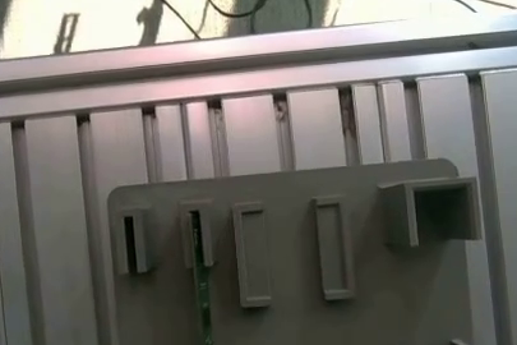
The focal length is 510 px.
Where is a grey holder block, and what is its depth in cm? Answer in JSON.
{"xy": [427, 210], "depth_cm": 29.5}
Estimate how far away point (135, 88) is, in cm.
30.4
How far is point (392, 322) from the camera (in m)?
0.29
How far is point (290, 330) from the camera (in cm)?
29.4
